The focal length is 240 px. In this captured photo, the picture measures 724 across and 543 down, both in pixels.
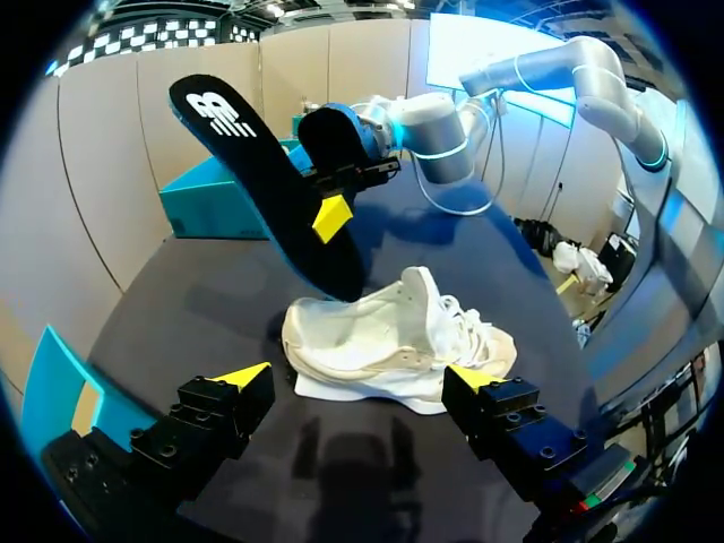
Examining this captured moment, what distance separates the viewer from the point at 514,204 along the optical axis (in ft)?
6.412

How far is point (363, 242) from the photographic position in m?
0.487

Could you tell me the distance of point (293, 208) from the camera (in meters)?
0.171

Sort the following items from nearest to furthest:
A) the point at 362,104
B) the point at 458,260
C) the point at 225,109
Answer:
the point at 225,109 → the point at 362,104 → the point at 458,260

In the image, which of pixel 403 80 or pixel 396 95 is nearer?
pixel 403 80

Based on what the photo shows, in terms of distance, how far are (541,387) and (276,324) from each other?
0.419 meters

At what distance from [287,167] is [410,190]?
0.597 m

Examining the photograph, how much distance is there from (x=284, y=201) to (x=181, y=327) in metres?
0.318

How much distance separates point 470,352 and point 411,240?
1.026 ft

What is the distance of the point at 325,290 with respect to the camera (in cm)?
19.5

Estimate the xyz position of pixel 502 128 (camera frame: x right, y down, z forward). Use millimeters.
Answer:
(1253, -1304, 1514)

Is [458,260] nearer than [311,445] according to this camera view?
No

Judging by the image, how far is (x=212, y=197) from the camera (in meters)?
0.411

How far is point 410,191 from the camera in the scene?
27.17 inches

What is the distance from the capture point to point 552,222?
1865mm

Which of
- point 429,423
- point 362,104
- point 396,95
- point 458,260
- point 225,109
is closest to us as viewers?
point 225,109

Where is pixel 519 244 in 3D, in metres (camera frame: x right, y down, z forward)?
(0.419, -0.085, 0.522)

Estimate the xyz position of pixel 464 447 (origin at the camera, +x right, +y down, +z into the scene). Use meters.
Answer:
(0.125, 0.203, 0.212)

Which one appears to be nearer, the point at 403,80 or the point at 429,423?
the point at 429,423

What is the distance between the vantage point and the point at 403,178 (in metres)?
0.772

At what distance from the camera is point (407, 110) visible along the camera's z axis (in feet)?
0.942

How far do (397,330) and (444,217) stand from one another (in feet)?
1.361

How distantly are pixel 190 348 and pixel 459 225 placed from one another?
62.7 centimetres
